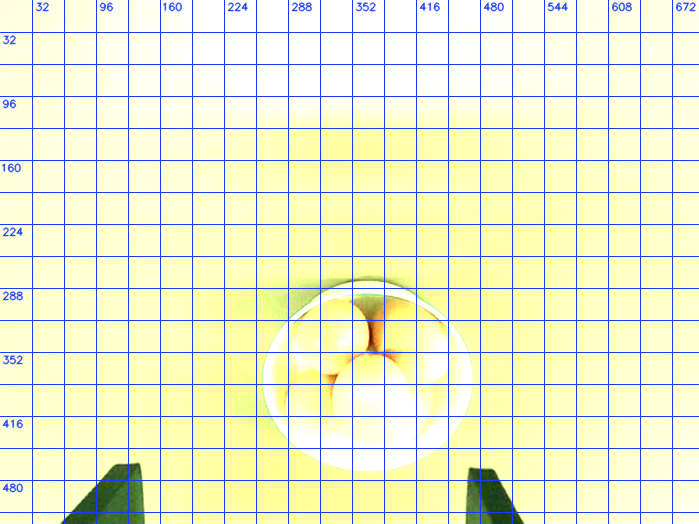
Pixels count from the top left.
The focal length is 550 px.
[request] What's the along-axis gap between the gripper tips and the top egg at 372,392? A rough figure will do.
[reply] 12 cm.
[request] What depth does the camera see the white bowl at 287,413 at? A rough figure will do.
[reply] 32 cm.
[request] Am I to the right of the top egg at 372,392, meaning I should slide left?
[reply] No.
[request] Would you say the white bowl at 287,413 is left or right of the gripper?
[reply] Left.
